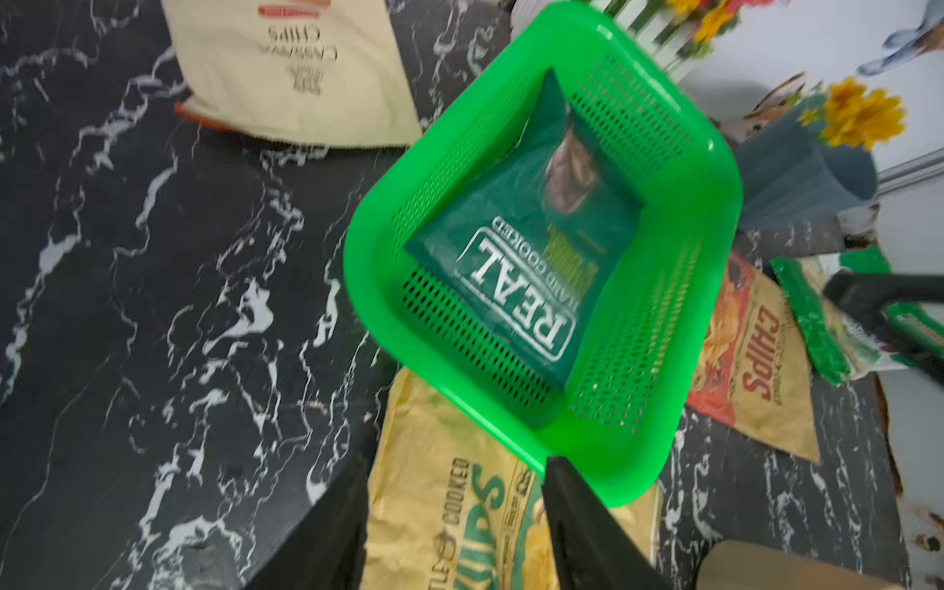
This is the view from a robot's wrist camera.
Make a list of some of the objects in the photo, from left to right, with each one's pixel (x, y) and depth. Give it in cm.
beige chip bag: [329, 73], 30.6 cm
beige chip bag: [450, 507], 23.1 cm
dark green chip bag: [531, 244], 31.8 cm
green plastic basket: [616, 417], 26.6 cm
yellow flower: [712, 22], 30.5 cm
beige chip bag: [752, 376], 42.0 cm
gray flower pot: [788, 175], 39.2 cm
green and white bag: [838, 347], 45.3 cm

